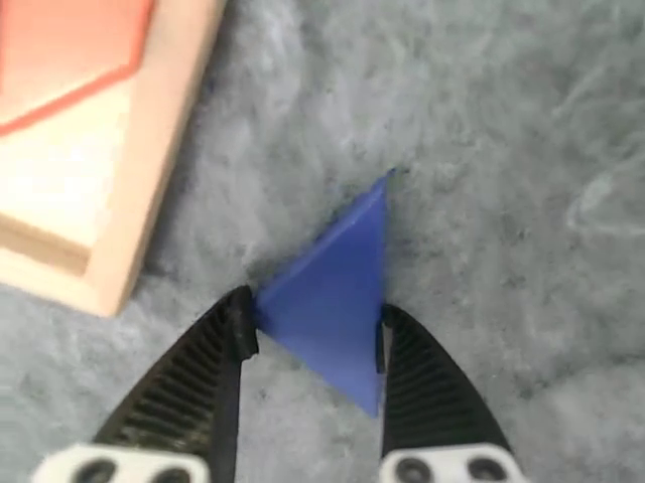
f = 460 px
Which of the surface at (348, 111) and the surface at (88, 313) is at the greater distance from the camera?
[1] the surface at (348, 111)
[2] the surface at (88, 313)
2
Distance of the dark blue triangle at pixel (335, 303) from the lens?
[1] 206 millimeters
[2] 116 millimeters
2
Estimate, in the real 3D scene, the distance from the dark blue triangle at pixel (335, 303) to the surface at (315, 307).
5 millimeters
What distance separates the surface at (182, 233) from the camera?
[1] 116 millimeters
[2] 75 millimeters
1
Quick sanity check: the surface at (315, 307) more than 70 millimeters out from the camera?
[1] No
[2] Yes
2
